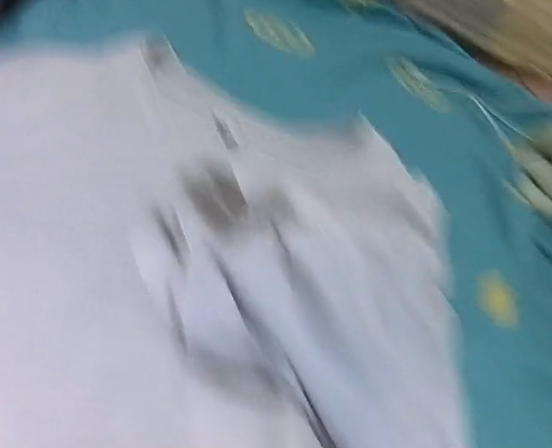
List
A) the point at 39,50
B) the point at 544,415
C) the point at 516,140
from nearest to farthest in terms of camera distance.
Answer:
the point at 544,415
the point at 39,50
the point at 516,140

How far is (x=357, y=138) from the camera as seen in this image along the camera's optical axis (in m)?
0.515

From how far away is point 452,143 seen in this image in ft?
2.187

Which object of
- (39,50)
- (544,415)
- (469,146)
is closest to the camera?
(544,415)

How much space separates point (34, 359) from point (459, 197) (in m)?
0.434

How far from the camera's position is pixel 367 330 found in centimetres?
35.3

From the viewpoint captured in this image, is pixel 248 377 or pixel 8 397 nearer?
pixel 8 397

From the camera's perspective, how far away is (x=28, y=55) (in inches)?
18.04

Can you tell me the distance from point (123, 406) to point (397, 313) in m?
0.187

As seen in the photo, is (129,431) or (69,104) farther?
(69,104)

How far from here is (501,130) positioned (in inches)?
30.39

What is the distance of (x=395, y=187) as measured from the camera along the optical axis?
47.6 centimetres

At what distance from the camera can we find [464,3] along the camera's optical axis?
2.967 ft

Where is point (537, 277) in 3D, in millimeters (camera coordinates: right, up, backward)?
(246, -47, -564)

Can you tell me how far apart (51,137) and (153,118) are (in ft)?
0.292

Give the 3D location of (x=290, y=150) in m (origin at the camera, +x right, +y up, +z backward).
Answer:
(0.010, 0.058, -0.497)

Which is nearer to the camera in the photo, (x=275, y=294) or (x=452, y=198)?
(x=275, y=294)

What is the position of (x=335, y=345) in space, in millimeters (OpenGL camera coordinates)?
(30, -62, -322)

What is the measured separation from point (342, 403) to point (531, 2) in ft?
2.874

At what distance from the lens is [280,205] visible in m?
0.420

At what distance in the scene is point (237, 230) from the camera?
376mm

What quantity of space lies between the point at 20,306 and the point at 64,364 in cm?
3.6

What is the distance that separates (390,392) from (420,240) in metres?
0.140
